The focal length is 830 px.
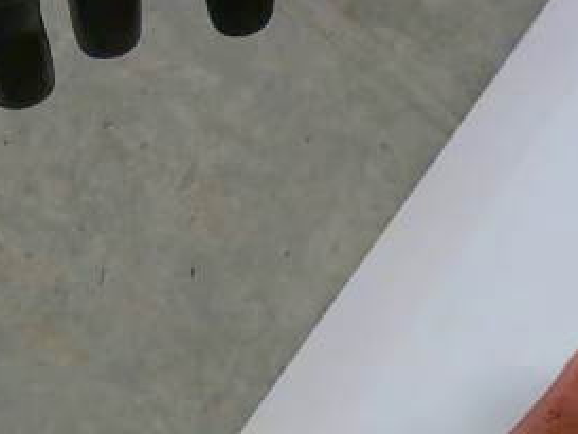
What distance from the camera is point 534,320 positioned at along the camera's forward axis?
33.3 centimetres

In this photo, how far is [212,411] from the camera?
614 millimetres

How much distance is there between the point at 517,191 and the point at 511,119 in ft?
0.368

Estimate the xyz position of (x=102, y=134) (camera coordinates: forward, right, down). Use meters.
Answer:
(0.603, -0.133, -0.058)

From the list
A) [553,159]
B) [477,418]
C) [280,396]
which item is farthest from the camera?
[280,396]

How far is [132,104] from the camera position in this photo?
0.607 m

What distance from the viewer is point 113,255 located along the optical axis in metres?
0.603

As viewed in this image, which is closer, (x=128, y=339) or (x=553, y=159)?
(x=553, y=159)

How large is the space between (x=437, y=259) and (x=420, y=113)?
0.193m

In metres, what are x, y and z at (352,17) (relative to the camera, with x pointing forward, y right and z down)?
(0.640, 0.046, -0.144)

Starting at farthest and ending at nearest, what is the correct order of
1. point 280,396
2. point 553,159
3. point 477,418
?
1. point 280,396
2. point 553,159
3. point 477,418

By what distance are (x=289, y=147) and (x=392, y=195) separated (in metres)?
0.088

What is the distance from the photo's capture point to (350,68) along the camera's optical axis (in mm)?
639

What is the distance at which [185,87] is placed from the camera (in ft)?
2.018

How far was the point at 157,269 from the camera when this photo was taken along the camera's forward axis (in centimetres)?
60.9

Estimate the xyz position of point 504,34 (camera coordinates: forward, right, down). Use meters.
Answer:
(0.662, 0.163, -0.136)

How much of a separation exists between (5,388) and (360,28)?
14.62 inches

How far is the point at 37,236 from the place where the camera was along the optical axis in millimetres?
593

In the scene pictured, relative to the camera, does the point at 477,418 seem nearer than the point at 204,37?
Yes

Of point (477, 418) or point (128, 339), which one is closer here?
point (477, 418)

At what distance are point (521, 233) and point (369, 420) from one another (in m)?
0.118

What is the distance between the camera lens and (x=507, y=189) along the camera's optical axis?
466mm

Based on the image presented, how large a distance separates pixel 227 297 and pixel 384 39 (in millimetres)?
224
